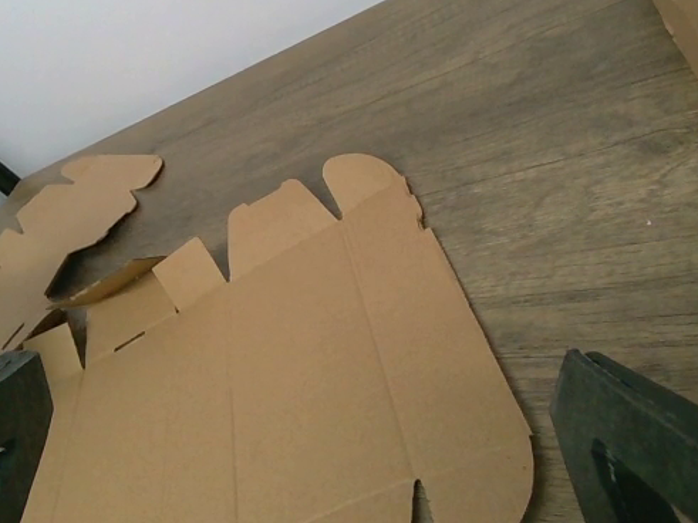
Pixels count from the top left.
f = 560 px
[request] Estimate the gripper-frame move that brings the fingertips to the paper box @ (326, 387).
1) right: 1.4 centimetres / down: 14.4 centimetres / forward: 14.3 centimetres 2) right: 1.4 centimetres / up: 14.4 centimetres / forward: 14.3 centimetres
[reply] 1) right: 1.4 centimetres / down: 14.4 centimetres / forward: 14.3 centimetres
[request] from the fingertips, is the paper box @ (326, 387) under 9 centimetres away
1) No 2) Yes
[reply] 1) No
